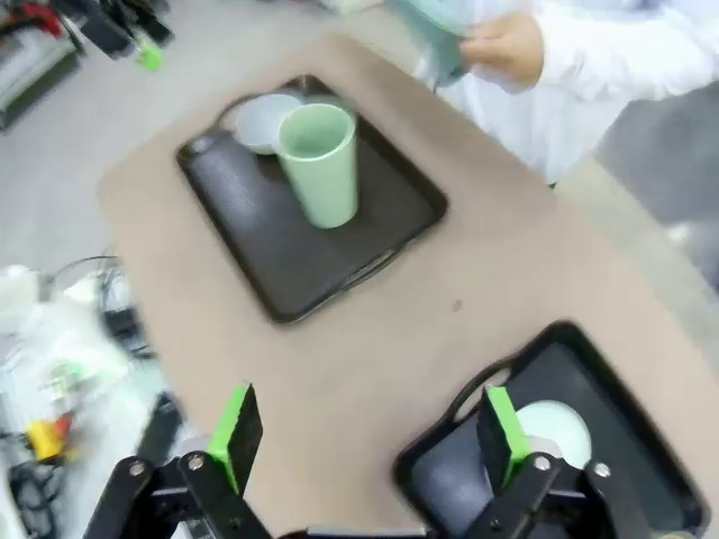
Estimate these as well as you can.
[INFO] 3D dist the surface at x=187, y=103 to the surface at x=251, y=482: 2131 mm
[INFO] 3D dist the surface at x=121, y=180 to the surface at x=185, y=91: 1743 mm
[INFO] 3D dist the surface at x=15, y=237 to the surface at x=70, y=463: 1979 mm
